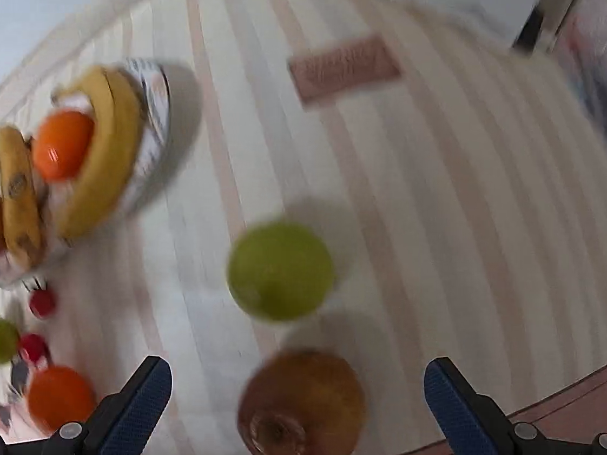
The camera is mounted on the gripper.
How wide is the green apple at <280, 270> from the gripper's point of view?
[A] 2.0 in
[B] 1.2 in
[A] 2.0 in
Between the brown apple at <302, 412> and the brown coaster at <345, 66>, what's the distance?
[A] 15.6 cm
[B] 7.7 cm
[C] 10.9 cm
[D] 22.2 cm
[D] 22.2 cm
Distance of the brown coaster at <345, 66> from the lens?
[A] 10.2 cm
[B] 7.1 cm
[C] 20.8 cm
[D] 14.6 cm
[C] 20.8 cm
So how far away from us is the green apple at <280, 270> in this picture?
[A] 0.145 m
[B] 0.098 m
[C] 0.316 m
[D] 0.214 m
[A] 0.145 m
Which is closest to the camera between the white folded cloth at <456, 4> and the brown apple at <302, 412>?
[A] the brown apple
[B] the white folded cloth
[A] the brown apple
